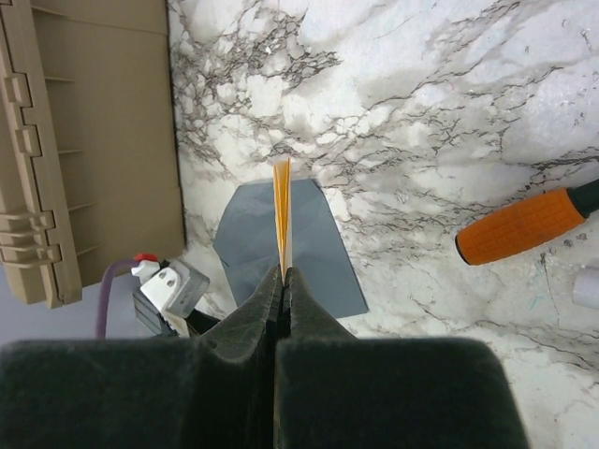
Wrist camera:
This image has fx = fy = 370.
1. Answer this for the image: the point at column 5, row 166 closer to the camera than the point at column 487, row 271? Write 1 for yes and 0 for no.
0
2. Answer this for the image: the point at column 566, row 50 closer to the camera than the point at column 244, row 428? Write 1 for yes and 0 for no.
0
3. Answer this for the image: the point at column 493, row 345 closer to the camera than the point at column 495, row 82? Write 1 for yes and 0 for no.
0
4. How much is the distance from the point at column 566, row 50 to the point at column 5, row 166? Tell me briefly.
Around 0.486 m.
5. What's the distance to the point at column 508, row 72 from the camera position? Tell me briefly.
About 0.206 m from the camera.
